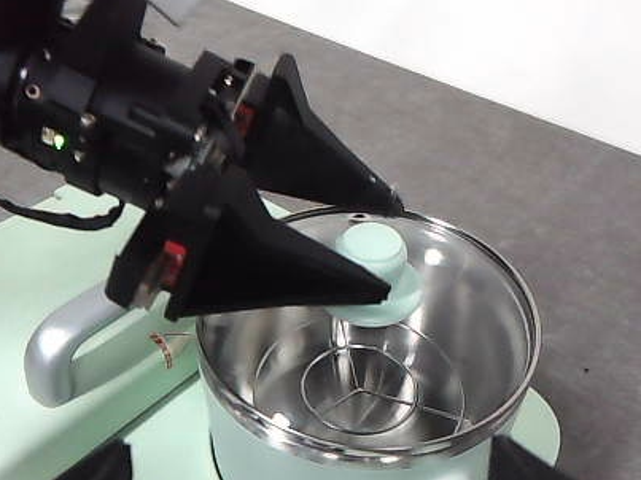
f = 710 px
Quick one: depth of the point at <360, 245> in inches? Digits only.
11.9
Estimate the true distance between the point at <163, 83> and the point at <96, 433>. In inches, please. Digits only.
7.7
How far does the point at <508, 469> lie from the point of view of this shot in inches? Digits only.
4.2
